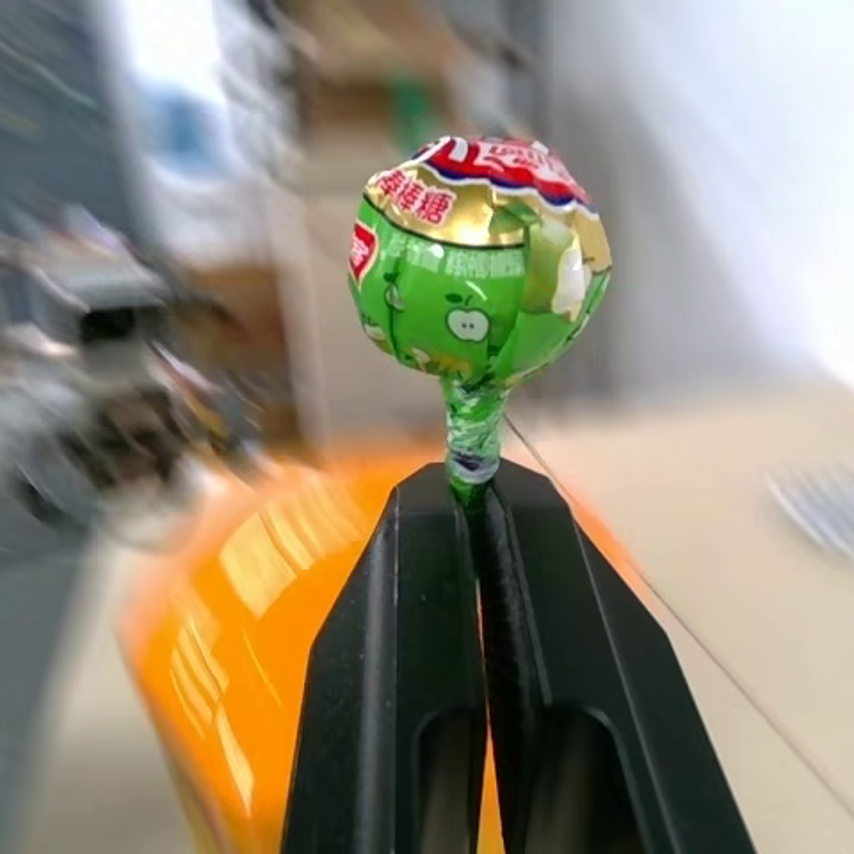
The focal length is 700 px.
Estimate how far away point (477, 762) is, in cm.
6.1
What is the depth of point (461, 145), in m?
0.09
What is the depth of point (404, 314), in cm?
8.1
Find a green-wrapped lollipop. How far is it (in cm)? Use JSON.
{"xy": [479, 260], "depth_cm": 7.7}
